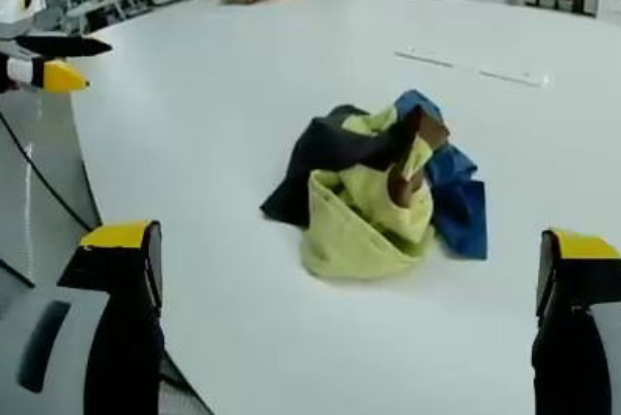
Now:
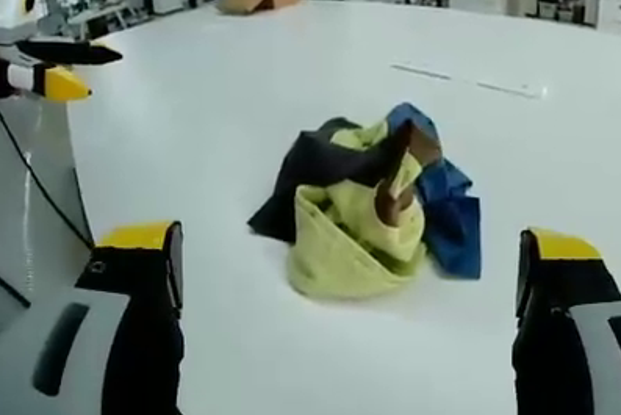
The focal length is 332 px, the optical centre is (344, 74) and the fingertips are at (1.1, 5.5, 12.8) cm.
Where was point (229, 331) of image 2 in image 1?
[243, 315]
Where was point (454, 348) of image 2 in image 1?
[463, 326]
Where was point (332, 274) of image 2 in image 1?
[345, 256]
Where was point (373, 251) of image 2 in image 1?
[385, 232]
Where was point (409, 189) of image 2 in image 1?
[419, 173]
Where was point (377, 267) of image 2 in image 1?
[390, 247]
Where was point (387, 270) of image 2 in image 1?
[398, 250]
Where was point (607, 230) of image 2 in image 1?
[611, 220]
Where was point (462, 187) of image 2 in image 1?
[467, 171]
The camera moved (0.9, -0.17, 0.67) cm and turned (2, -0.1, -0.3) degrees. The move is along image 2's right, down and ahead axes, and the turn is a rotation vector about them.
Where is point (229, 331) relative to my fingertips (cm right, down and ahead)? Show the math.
Match in image 1: (243, 315)
Lens distortion: too large to triangulate
Depth by eye ≈ 16.9 cm
Right of the camera ≈ -8.0 cm
Down from the camera ≈ 17.8 cm
From the fingertips = (right, down, depth) - fingertips = (-8.0, 17.8, 16.9) - (1.1, 5.5, 12.8) = (-9.1, 12.3, 4.1) cm
Between the fingers? no
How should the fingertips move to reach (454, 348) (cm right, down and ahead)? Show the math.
Match in image 1: (463, 326)
Lens distortion: too large to triangulate
Depth by eye ≈ 14.9 cm
Right of the camera ≈ 7.0 cm
Down from the camera ≈ 17.4 cm
From the fingertips = (right, down, depth) - fingertips = (7.0, 17.4, 14.9) - (1.1, 5.5, 12.8) = (5.9, 11.9, 2.1) cm
Between the fingers? no
